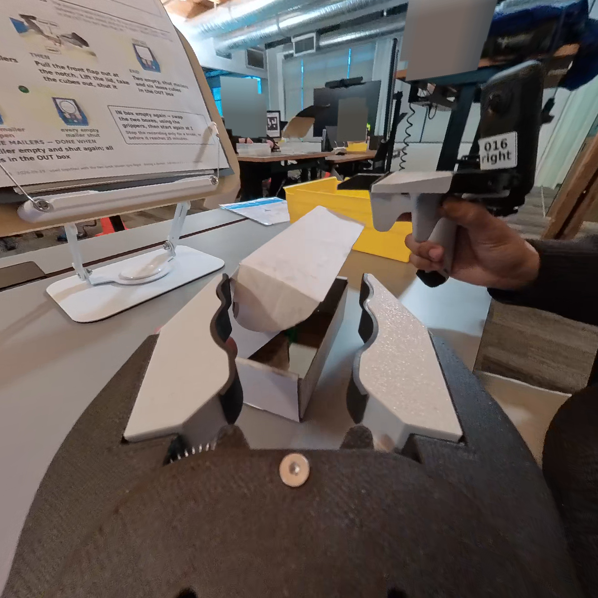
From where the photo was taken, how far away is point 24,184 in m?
0.23

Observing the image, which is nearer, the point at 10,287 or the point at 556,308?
the point at 556,308

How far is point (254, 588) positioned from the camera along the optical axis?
37 millimetres

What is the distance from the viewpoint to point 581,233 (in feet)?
9.12

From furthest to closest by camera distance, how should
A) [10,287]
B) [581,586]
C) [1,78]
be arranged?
1. [10,287]
2. [1,78]
3. [581,586]

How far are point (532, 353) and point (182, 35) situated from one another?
1.71 meters

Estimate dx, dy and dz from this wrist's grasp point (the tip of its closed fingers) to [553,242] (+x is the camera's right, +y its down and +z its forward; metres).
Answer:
(0.290, -0.050, 0.133)

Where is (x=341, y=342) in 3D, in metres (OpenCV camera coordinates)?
(0.047, 0.048, 0.277)

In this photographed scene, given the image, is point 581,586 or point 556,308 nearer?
point 581,586

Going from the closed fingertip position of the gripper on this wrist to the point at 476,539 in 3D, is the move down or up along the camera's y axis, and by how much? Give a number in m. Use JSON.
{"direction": "down", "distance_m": 0.054}

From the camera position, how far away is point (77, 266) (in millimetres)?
347

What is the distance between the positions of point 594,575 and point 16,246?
389.0 centimetres

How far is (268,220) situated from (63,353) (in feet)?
1.71

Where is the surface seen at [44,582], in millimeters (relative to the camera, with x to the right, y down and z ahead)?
(-41, 45, 40)

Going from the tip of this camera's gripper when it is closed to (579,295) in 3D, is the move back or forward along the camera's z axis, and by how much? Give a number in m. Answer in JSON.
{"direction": "forward", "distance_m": 0.128}

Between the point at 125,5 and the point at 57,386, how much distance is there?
43.9 centimetres

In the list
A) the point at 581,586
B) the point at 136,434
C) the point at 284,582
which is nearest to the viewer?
the point at 284,582

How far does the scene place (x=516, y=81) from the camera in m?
0.21

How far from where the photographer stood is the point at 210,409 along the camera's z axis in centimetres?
6.6

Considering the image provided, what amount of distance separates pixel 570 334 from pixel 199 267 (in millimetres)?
1890

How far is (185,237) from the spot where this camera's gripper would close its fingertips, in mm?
518

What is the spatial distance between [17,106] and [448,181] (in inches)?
15.08

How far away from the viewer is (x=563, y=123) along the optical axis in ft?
14.22

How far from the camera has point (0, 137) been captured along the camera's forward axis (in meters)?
0.22

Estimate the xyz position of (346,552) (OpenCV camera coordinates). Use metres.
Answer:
(0.008, 0.041, 0.040)

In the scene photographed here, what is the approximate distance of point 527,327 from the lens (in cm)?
140.7

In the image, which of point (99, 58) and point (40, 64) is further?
point (99, 58)
